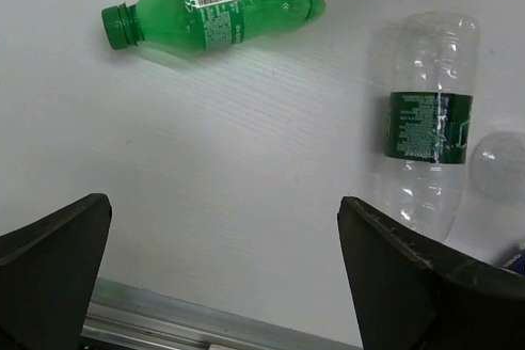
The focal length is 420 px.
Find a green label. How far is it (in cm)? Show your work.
Position in the image: (429, 124)
Edges: (390, 123), (467, 130)
Apparent size = sqrt((467 - 390)^2 + (130 - 123)^2) = 77 px
Physical size: about 5.7 cm
Distance from the camera = focal length * physical size / apparent size = 420 * 5.7 / 77 = 31.1 cm
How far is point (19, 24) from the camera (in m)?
0.319
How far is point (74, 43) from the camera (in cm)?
32.6
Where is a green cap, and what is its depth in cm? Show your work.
Position in the image: (121, 20)
Edges: (116, 6), (127, 46)
Apparent size = sqrt((127 - 116)^2 + (46 - 6)^2) = 41 px
Physical size: about 2.8 cm
Distance from the camera = focal length * physical size / apparent size = 420 * 2.8 / 41 = 28.7 cm
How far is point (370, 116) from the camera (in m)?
0.372
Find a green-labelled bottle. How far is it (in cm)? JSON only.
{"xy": [220, 3], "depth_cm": 27.7}
